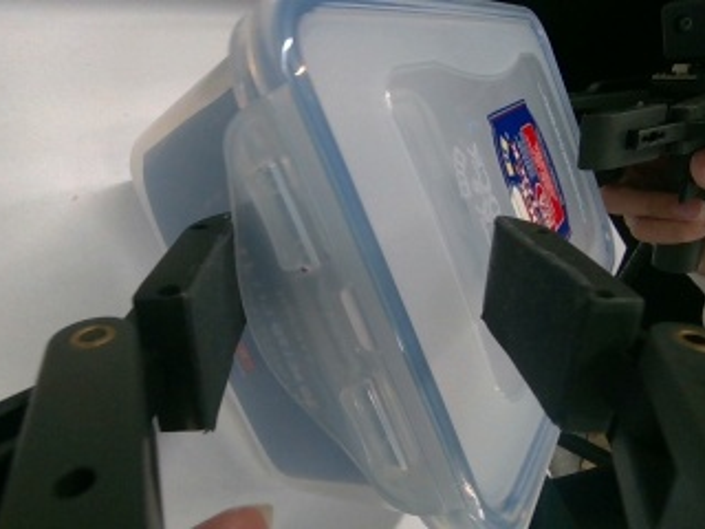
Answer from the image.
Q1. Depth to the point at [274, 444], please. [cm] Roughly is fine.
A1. About 13 centimetres from the camera.

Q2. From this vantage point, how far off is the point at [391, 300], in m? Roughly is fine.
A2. 0.09 metres.

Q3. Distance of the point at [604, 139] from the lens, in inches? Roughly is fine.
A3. Roughly 8 inches from the viewpoint.

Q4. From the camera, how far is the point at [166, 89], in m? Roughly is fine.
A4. 0.16 metres or so.

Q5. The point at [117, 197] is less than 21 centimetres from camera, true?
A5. yes

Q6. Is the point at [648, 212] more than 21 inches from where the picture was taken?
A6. no

